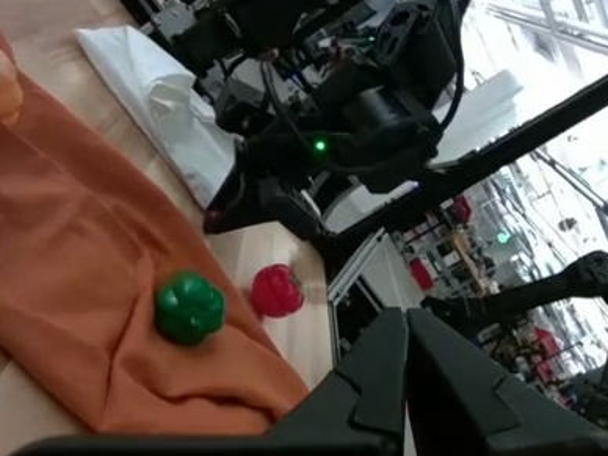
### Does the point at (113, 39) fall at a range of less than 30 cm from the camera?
No.

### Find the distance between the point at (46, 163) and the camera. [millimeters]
Approx. 345 mm.

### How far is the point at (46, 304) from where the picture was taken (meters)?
Approx. 0.285 m.

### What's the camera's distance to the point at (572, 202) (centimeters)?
Approx. 424.5 cm.

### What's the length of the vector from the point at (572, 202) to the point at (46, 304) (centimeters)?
Approx. 470.0 cm.

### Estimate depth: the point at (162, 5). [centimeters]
Approx. 78.4 cm.

